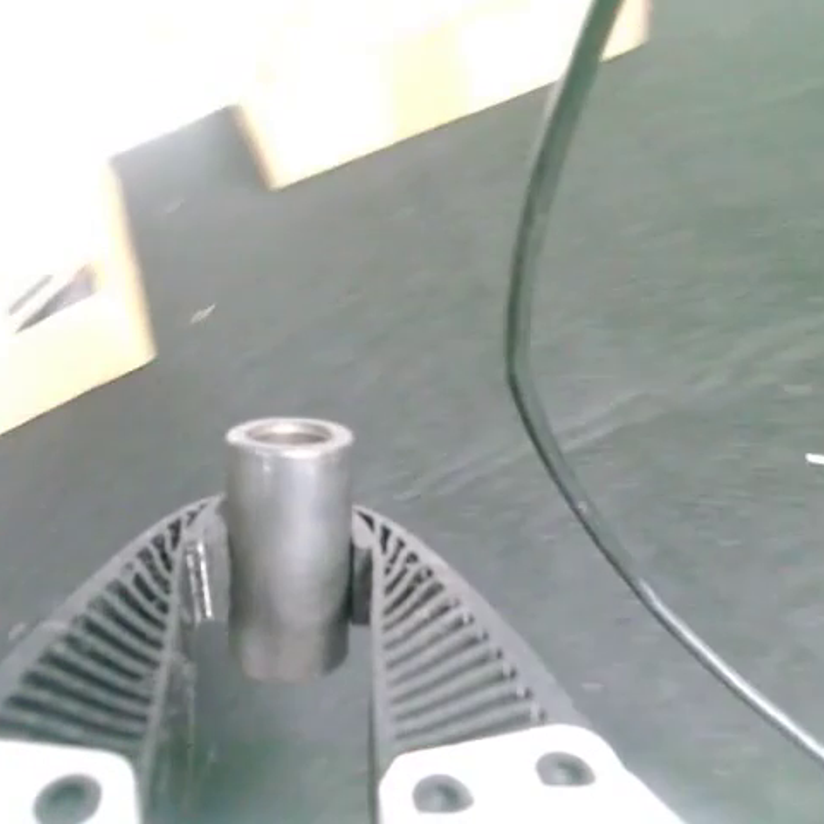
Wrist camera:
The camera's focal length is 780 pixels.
Any idea how wide the dark grey metal sleeve at column 289, row 550 is?
18 mm

What size is the dark grey metal sleeve at column 289, row 550 along its longest edge?
39 mm

Can you tell how far the dark grey metal sleeve at column 289, row 550 is from the camera?
111 mm

